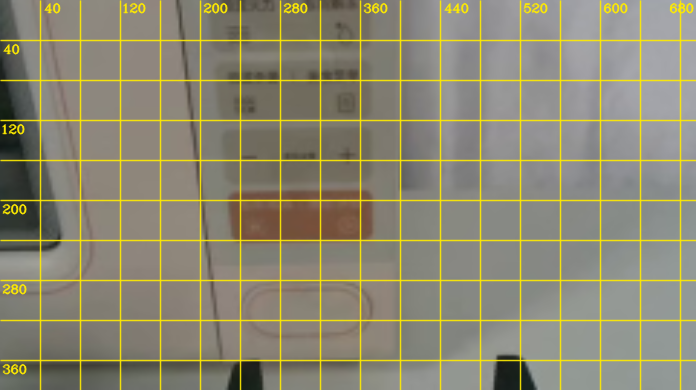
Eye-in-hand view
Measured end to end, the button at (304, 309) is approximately 6 cm.
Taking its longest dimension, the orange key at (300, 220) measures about 6 cm.
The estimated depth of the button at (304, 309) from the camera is 26 cm.
